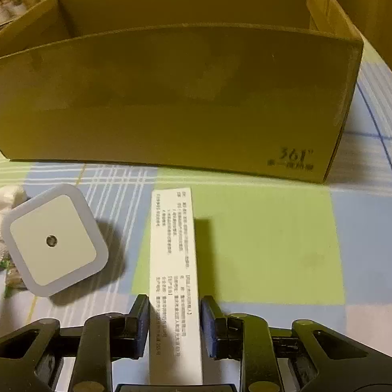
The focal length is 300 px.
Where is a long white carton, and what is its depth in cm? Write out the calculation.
Pixel: (174, 274)
Edge pixels: (149, 288), (197, 286)
Span in pixels = sqrt((197 - 149)^2 + (288 - 286)^2) = 48 px
Physical span: about 2.2 cm
Distance from the camera = focal length * physical span / span in pixels = 300 * 2.2 / 48 = 13.8 cm
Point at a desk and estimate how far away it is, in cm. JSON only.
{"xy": [256, 234], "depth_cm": 21.1}
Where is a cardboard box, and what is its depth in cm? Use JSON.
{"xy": [160, 106], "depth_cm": 19.4}
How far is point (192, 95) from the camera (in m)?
0.18
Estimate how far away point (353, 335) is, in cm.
16.1
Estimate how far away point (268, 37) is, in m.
0.13
